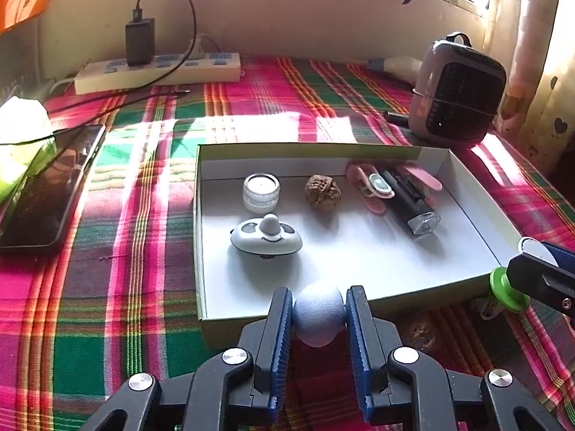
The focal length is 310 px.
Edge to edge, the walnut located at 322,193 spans 2.6 cm.
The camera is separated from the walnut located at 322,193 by 22.6 cm.
